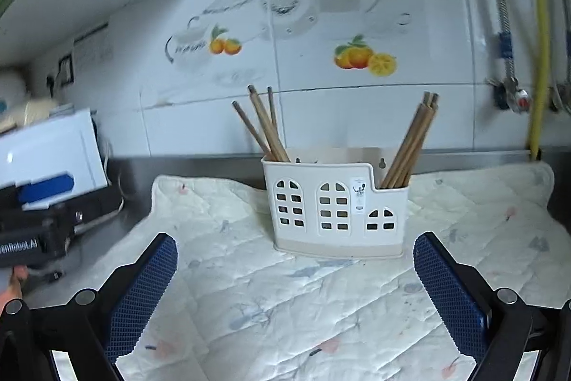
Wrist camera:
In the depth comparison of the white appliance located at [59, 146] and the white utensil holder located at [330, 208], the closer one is the white utensil holder.
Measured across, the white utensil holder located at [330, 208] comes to 19 cm.
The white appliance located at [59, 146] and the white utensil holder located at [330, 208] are 54 cm apart.
